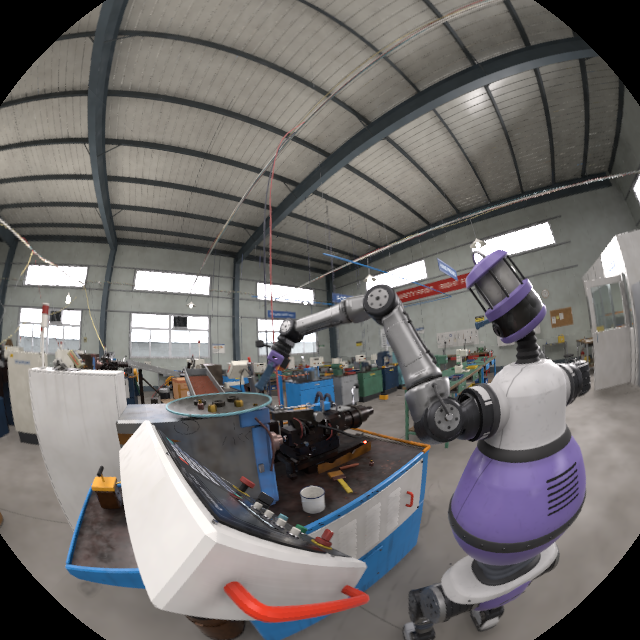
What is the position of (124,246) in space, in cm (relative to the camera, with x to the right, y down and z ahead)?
(-852.4, -320.5, 722.2)

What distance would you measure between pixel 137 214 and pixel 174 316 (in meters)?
4.476

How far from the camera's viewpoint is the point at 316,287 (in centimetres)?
1371.8

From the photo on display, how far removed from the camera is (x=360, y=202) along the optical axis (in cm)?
758.0

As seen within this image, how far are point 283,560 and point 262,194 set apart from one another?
26.583 ft

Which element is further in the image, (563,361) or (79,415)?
(563,361)

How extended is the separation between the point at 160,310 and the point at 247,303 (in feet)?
13.730

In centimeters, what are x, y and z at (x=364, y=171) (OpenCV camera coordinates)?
(135.0, -450.4, 595.6)

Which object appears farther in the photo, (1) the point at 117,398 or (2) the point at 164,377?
(2) the point at 164,377

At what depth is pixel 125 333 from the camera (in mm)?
7043

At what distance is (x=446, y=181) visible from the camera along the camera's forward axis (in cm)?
604.9

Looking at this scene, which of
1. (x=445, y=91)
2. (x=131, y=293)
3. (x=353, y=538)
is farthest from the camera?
(x=131, y=293)

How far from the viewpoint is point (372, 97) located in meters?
3.309

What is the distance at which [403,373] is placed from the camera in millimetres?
490

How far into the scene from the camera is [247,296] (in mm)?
10874

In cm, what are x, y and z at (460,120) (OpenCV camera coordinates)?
(349.3, -495.9, 346.4)

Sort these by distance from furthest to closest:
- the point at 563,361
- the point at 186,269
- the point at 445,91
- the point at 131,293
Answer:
1. the point at 186,269
2. the point at 131,293
3. the point at 563,361
4. the point at 445,91

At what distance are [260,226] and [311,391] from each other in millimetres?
6672

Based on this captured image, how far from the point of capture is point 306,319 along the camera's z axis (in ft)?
2.375

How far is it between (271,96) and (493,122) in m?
5.476

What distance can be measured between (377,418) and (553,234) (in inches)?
343.47

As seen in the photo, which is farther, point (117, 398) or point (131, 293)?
point (131, 293)

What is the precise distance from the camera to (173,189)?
215.66 inches
